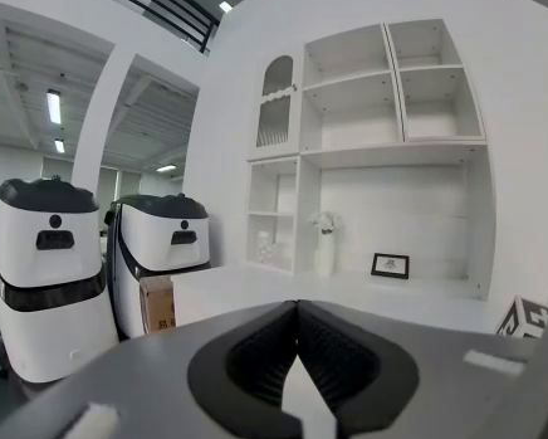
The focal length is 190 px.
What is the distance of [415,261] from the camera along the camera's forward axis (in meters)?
0.676

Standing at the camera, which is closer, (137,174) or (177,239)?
(177,239)

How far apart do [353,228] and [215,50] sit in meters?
2.484

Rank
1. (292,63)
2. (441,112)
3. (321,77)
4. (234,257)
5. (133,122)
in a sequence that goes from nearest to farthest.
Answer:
(441,112), (292,63), (321,77), (234,257), (133,122)

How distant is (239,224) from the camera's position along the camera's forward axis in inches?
49.80

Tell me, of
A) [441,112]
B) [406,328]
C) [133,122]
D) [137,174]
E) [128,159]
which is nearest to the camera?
[406,328]

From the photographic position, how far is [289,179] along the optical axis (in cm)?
106.4

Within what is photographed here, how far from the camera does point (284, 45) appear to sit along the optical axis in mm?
1133

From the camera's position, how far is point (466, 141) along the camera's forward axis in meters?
0.393

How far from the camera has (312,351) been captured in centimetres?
9.2

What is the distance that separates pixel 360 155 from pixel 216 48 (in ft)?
7.640

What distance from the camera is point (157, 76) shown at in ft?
5.153

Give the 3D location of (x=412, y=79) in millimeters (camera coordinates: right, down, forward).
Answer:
(540, -560, 525)

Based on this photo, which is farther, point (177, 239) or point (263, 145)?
point (177, 239)

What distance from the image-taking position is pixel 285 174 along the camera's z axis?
1.047 m

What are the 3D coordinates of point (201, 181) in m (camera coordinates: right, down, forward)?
(-0.626, -0.319, 1.590)

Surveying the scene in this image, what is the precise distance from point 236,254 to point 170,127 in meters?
3.213

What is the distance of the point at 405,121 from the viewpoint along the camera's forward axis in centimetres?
51.7

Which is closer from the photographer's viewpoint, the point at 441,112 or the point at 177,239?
the point at 441,112

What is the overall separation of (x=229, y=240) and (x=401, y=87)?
1.286m

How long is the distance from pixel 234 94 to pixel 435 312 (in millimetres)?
1833

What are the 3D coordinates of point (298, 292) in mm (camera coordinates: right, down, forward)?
(74, 233, 581)

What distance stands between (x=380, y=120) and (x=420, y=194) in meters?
0.411
